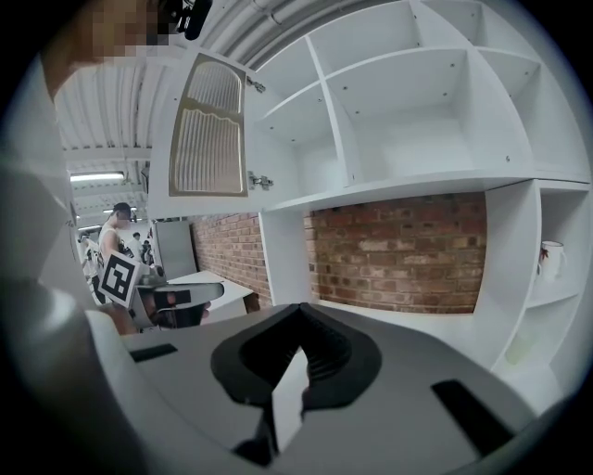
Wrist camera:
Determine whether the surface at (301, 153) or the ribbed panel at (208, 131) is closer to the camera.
the ribbed panel at (208, 131)
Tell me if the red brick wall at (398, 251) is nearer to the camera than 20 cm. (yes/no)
no
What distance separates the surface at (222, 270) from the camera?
139.1 cm
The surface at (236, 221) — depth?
108.4 cm
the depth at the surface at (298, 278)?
58.6 cm
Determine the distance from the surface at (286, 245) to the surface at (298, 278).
16.3 cm
